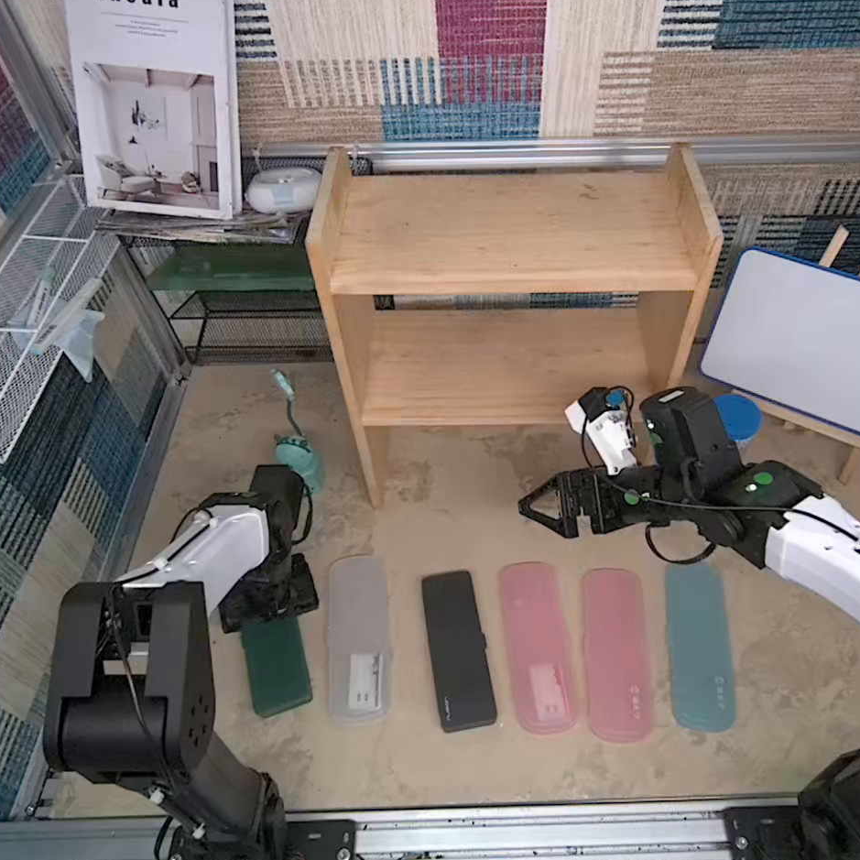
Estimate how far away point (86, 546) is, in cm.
99.6
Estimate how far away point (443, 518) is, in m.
1.03
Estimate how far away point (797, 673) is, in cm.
87.8
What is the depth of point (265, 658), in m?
0.87
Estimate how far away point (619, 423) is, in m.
0.72
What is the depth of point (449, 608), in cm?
91.7
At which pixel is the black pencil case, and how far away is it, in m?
(462, 668), 0.864 m
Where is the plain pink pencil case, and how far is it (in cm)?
(615, 633), 91.0 cm
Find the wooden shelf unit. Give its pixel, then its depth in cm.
(448, 298), 119.3 cm
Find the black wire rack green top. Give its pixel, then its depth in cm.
(230, 304), 117.1 cm
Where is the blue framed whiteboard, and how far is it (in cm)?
(781, 320), 95.0 cm
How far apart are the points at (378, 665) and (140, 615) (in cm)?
42.2
